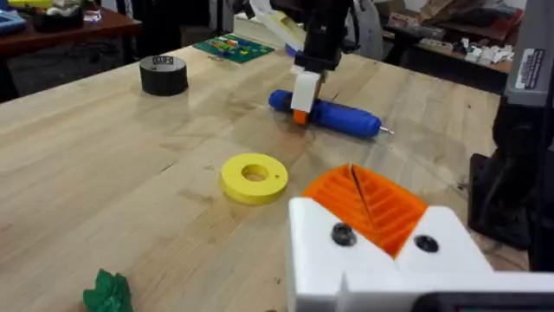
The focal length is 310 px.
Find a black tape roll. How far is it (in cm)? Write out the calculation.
Location: (164, 81)
Opposite edges: (141, 77), (186, 74)
Apparent size = sqrt((186 - 141)^2 + (77 - 74)^2) = 45 px
True size: about 8.1 cm
Distance from the camera = focal length * true size / apparent size = 310 * 8.1 / 45 = 55.8 cm
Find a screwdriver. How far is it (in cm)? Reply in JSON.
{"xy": [351, 120], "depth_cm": 54.1}
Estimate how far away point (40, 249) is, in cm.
31.1
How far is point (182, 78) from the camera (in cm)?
60.4
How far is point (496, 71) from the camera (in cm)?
166.2
